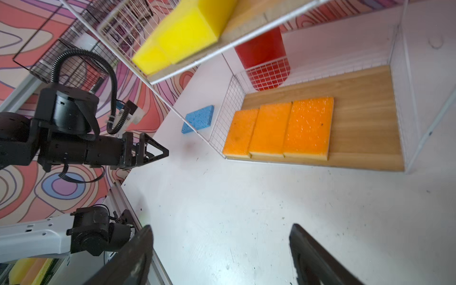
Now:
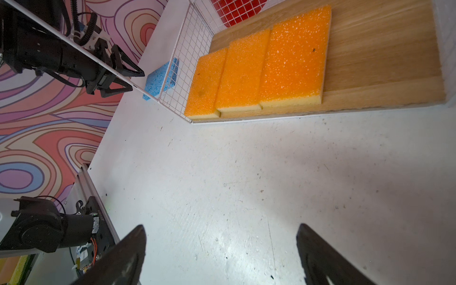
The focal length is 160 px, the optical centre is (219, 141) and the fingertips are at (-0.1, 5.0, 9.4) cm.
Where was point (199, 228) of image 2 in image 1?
[231, 243]
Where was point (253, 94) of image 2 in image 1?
[279, 146]
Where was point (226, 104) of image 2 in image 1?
[257, 150]
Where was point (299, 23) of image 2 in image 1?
[312, 104]
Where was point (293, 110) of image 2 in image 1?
[307, 162]
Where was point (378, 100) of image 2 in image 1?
[365, 164]
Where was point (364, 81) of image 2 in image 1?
[356, 150]
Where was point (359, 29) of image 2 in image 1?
[352, 114]
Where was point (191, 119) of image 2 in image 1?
[226, 156]
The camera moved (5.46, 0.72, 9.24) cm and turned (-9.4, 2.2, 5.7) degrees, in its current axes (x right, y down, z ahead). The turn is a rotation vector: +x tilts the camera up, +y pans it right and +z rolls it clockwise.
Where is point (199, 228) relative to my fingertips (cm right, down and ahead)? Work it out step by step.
Match in image 1: (231, 243)
Lens distortion: small
Without the rotation = (231, 243) rotated by (9.4, -2.2, -5.7) degrees = (232, 208)
Parallax in x = 232 - 199 = 33 px
Pixels from centre = 232 - 219 = 13 px
Depth = (focal length * move right - pixels from centre * move ahead) / parallax = (160 * 5.46 - 13 * 9.24) / 33 = (873.6 - 120.12) / 33 = 753.48 / 33 = 22.8 cm
Right of the camera: about -2.7 cm
Down from the camera: about 11.5 cm
From the fingertips = (right, down, depth) - fingertips = (-2.7, 11.5, 22.8) - (-0.1, 5.0, 9.4) = (-2.6, 6.5, 13.4) cm
Between the fingers? no
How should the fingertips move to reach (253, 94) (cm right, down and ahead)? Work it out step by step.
Match in image 1: (279, 146)
Lens distortion: small, but non-square pixels can throw off triangulation
Depth: about 21.0 cm
Right of the camera: about 4.5 cm
Down from the camera: about -5.8 cm
From the fingertips = (right, down, depth) - fingertips = (4.5, -5.8, 21.0) - (-0.1, 5.0, 9.4) = (4.6, -10.8, 11.6) cm
Between the fingers? no
